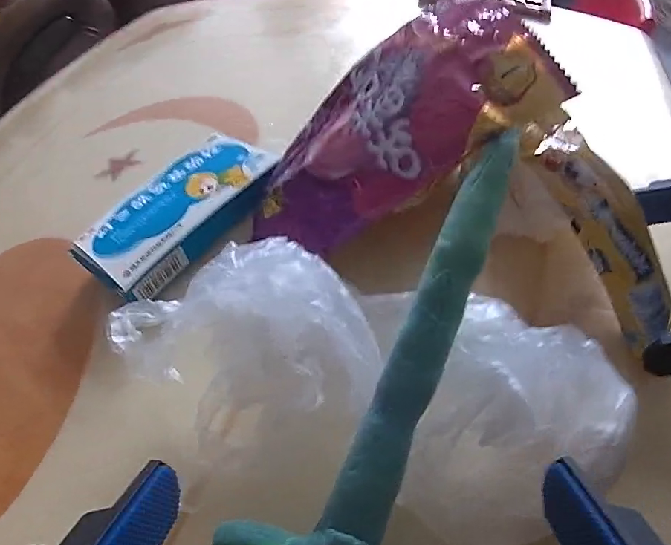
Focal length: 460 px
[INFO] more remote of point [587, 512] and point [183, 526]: point [183, 526]
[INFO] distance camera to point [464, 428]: 11.3 centimeters
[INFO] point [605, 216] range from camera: 14.3 centimeters
